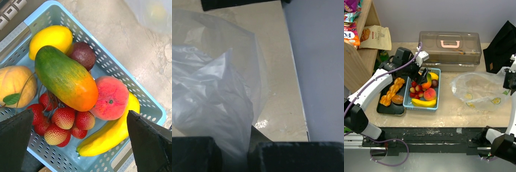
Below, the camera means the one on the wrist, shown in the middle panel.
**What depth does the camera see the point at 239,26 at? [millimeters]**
347 mm.

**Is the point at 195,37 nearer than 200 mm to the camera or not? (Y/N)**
N.

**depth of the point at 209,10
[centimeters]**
33.1 cm.

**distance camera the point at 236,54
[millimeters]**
326 mm.

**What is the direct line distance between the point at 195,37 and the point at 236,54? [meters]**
0.089 m.

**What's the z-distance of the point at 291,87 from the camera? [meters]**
0.380 m.

